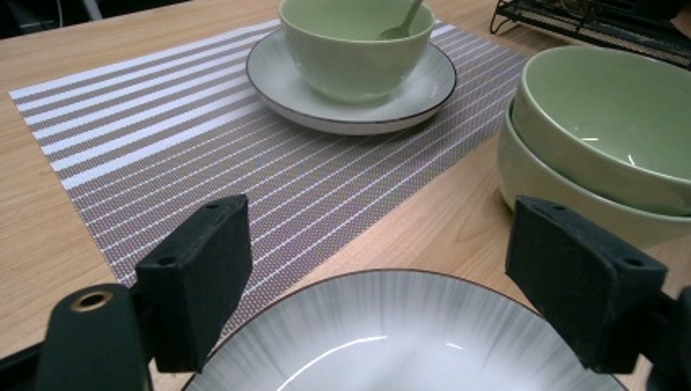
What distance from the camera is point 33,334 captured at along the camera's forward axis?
15.5 centimetres

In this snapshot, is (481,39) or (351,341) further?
(481,39)

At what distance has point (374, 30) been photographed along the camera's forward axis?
0.38 m

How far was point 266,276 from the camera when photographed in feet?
0.73

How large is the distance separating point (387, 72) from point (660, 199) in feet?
0.72

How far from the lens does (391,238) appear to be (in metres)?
0.27

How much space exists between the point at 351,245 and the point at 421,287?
9.3 cm

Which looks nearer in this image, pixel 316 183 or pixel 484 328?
pixel 484 328

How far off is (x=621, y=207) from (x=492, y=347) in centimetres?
11.0

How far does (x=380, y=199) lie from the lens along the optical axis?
0.983 feet

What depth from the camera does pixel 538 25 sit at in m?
0.50

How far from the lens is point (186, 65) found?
15.52 inches

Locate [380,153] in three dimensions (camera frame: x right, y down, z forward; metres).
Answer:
(0.033, -0.040, 0.335)

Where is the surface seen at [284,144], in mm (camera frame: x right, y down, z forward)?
(-59, -49, 339)

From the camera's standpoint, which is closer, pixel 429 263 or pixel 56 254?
pixel 56 254

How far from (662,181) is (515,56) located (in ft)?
1.13

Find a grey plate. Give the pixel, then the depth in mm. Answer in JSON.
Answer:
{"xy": [390, 326], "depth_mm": 180}

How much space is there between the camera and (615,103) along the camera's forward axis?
0.28 metres

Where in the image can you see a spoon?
(401, 33)
